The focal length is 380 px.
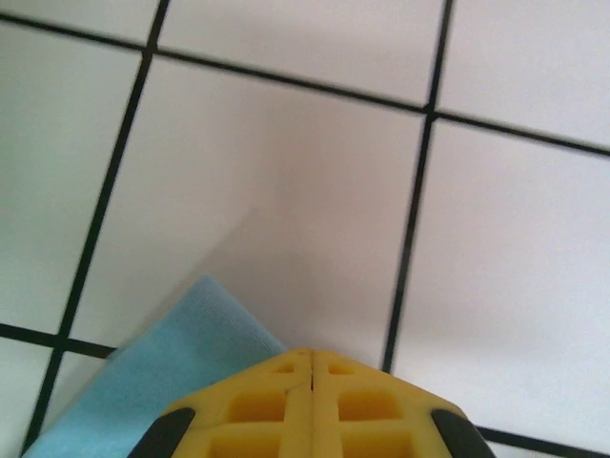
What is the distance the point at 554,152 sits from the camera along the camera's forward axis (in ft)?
0.420

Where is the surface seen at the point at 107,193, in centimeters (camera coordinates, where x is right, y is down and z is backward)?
(-6.3, -1.2, -12.0)

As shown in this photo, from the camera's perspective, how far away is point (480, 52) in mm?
132

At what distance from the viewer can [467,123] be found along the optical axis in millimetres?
128

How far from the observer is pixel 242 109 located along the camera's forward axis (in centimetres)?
12.6

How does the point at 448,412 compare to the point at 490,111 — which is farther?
the point at 490,111

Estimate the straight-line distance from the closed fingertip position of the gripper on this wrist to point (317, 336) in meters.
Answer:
0.023

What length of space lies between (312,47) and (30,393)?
0.141m

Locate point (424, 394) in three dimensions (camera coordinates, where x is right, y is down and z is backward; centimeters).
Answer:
(2.3, 3.0, -7.0)

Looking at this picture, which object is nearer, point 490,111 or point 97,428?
point 97,428

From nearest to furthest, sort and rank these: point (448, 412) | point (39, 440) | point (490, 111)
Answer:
point (448, 412), point (39, 440), point (490, 111)

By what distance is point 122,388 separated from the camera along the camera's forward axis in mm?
111

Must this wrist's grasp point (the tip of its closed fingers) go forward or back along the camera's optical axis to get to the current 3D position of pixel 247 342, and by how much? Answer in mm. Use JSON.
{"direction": "forward", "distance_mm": 20}

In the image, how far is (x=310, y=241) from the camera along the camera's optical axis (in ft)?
0.395

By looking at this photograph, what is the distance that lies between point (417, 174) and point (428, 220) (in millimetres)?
16

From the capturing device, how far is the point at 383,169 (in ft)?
0.410

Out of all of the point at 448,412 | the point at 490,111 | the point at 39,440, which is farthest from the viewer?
the point at 490,111

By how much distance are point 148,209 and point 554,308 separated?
0.134 meters

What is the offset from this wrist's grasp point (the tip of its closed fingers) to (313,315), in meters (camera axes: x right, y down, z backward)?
(0.002, -0.008, -0.024)

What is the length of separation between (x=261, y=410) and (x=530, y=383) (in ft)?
0.300

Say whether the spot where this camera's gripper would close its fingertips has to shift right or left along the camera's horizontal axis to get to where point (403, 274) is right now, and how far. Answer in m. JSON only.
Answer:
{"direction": "right", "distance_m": 0.031}

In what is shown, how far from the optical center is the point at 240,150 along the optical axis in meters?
0.124

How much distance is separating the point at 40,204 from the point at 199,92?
0.063 meters

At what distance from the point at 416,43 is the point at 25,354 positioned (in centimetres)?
16.2

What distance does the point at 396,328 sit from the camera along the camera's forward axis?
0.386ft

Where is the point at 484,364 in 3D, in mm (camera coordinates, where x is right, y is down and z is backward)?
(57, 42, -117)
